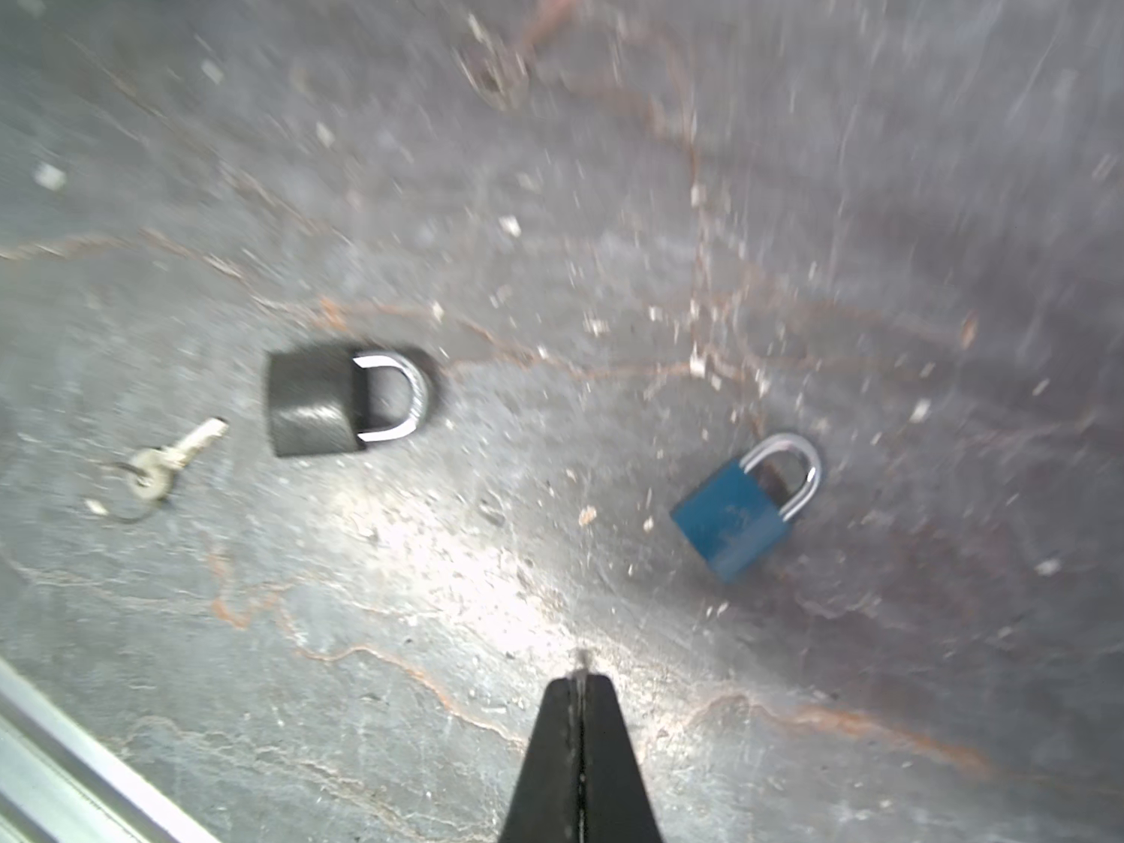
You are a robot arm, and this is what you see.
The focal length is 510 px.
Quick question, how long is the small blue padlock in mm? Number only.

43

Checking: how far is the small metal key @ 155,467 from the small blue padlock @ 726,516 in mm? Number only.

194

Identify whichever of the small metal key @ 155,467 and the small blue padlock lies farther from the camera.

small metal key

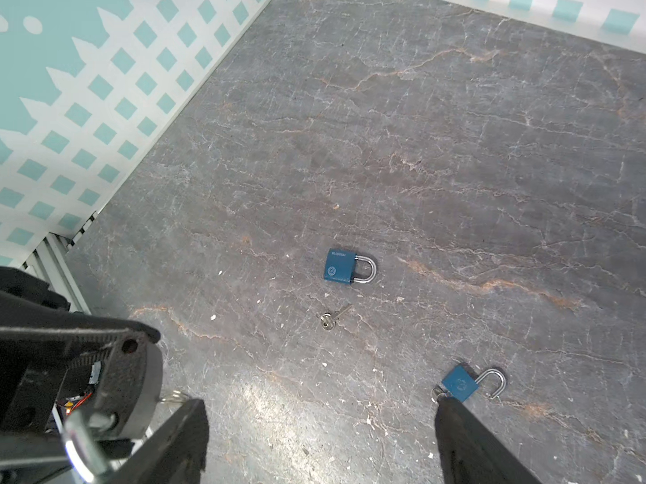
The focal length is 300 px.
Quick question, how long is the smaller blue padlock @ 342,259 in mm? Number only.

62

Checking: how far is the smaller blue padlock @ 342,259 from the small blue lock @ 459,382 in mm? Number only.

171

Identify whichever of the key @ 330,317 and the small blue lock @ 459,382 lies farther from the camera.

key

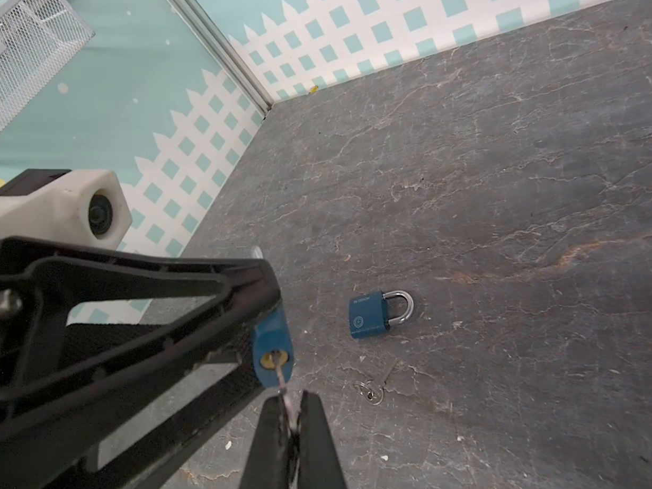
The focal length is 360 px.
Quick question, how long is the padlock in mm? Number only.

61

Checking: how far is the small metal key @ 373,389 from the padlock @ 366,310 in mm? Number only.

65

